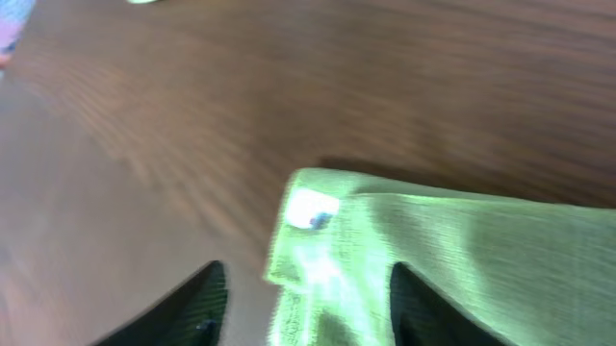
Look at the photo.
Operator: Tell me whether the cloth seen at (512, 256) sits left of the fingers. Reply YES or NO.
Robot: NO
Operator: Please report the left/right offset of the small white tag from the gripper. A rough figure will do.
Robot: 4 mm to the right
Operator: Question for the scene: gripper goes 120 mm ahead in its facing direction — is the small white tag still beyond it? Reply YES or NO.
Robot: NO
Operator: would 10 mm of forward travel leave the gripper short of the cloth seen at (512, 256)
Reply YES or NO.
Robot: YES
